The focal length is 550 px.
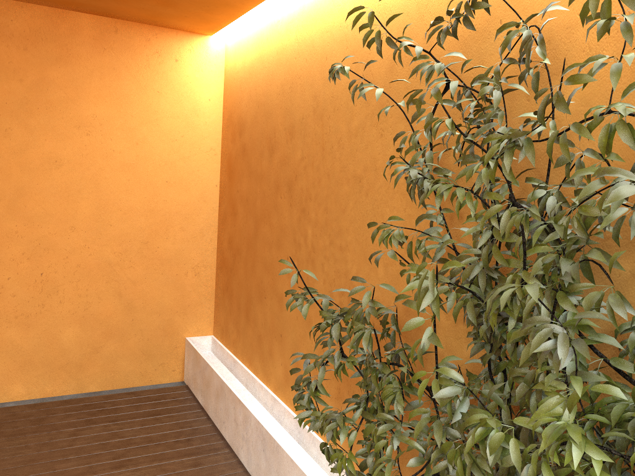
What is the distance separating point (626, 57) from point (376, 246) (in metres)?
1.56

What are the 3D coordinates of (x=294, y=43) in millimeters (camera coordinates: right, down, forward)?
(-143, -1230, 3470)

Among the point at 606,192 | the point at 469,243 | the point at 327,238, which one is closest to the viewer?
the point at 606,192

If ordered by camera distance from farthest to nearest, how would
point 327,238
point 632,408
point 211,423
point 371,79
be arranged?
point 211,423, point 327,238, point 371,79, point 632,408

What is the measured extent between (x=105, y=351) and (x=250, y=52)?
268 cm

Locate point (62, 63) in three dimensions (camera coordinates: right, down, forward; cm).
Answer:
(-192, -131, 414)

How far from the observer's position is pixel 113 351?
4.58 m

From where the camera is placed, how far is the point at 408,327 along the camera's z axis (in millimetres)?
1521

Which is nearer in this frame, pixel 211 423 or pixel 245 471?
pixel 245 471

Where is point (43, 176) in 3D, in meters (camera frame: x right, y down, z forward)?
(-2.08, -0.47, 4.18)

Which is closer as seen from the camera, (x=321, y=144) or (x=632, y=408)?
(x=632, y=408)

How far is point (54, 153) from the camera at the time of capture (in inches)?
165

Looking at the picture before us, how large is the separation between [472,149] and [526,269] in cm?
41

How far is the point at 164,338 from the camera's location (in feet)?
15.6

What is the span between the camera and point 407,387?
6.09 ft

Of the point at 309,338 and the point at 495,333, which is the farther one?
the point at 309,338

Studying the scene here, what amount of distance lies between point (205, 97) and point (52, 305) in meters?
2.09

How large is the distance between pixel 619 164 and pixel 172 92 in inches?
147

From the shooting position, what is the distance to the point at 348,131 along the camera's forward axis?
9.48 feet

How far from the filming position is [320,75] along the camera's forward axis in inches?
125

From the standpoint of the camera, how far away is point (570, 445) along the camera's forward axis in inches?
45.3

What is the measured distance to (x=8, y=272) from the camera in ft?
13.6

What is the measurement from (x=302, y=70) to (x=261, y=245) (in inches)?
49.8
